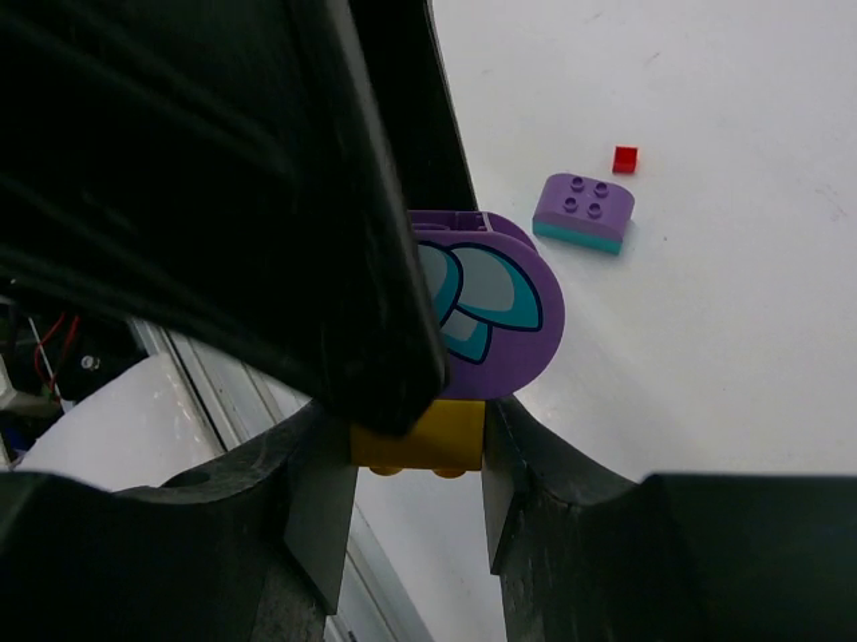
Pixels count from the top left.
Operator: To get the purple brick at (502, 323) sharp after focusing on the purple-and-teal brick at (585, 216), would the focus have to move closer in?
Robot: Yes
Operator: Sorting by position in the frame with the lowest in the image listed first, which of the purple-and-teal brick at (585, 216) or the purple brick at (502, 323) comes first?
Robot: The purple brick
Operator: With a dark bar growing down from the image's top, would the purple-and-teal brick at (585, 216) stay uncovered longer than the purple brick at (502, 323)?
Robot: No
